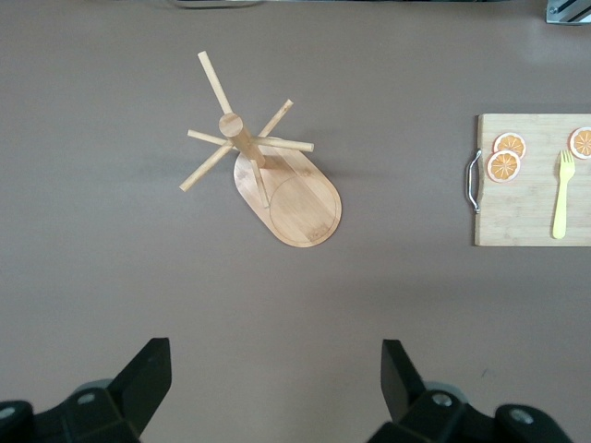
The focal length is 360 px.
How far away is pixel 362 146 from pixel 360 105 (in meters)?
0.073

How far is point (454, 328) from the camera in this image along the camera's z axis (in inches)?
26.30

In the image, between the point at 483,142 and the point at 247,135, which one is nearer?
the point at 247,135

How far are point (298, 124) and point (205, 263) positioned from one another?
305 millimetres

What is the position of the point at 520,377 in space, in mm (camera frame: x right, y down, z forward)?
(422, 288, 674)

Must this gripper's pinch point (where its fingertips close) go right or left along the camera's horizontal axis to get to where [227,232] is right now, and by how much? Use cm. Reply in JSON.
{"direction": "left", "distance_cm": 11.9}

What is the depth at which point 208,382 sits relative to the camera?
66.8cm

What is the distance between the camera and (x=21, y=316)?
0.656m

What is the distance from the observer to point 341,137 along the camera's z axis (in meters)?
0.647

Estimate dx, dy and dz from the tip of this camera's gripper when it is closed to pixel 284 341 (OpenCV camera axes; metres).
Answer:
(-0.015, 0.153, 0.501)

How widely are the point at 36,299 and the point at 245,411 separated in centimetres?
43.9

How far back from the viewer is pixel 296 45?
0.639 metres

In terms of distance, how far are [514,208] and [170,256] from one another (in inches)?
24.87

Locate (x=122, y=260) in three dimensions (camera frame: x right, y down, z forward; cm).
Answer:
(-32.3, 6.5, 65.4)

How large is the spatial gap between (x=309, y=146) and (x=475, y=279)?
0.445m

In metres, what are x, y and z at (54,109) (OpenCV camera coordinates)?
(-0.438, -0.209, 0.638)

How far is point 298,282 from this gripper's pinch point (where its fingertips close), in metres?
0.498

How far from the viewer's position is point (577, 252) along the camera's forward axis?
664 millimetres

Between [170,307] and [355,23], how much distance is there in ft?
2.022

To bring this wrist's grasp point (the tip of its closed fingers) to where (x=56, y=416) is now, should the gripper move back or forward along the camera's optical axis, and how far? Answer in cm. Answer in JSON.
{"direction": "back", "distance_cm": 6.1}

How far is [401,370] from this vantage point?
12.4cm

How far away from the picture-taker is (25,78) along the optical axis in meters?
0.635

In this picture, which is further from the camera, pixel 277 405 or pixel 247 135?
pixel 277 405

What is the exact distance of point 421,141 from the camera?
0.649 meters
